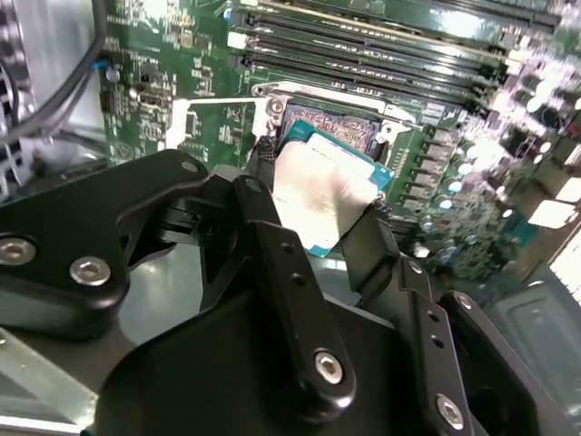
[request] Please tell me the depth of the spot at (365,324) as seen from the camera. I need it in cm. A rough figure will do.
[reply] About 9 centimeters
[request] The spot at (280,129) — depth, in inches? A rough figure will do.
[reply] About 9 inches
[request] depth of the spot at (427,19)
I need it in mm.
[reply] About 190 millimeters
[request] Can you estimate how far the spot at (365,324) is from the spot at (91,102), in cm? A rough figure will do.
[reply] About 24 centimeters
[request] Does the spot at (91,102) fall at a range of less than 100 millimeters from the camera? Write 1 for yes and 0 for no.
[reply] 0
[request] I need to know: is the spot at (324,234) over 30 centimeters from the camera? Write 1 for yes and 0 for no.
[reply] 0
